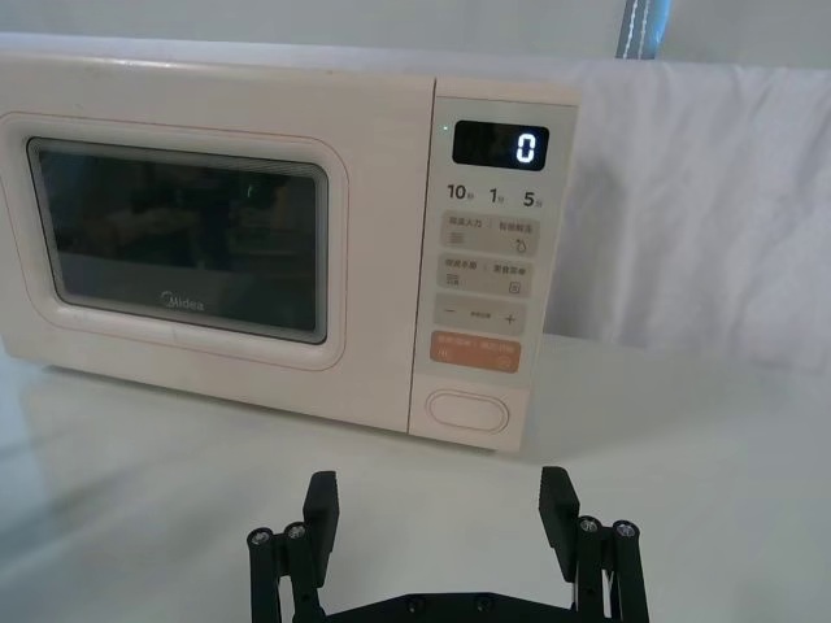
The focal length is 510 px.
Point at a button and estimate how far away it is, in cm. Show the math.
Position in the image: (460, 409)
Endpoints: (428, 404), (508, 417)
Apparent size = √((508 - 428)² + (417 - 404)²) = 81 px
True size ≈ 5.6 cm
Depth = focal length · true size / apparent size = 510 · 5.6 / 81 = 35.3 cm
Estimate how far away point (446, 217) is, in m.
0.309
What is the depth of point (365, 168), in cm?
30.9
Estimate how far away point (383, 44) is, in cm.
68.4
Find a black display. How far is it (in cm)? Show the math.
Position in the image: (503, 146)
Endpoints: (453, 141), (545, 149)
Apparent size = √((545 - 453)² + (149 - 141)²) = 92 px
True size ≈ 5.2 cm
Depth = focal length · true size / apparent size = 510 · 5.2 / 92 = 28.8 cm
